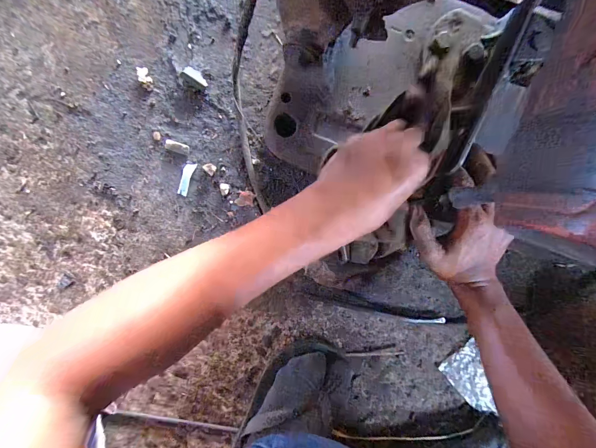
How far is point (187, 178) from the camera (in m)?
0.405
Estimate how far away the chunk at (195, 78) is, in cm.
38.8
